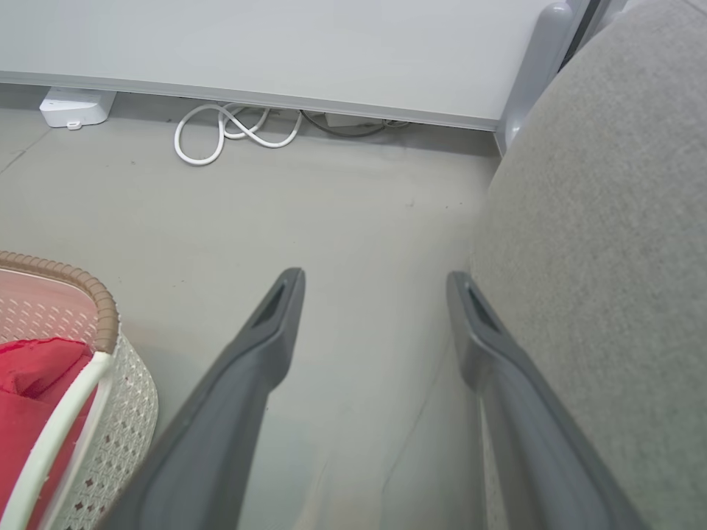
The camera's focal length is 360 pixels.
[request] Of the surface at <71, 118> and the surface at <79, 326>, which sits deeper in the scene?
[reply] surface at <71, 118>
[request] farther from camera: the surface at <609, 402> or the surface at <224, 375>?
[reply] surface at <609, 402>
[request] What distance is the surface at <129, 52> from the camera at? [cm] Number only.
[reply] 52.4
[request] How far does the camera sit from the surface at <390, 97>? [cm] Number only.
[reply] 53.4
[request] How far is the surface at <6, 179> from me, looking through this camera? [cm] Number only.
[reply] 53.5
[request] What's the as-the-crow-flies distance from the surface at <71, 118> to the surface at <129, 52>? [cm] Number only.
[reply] 17.9
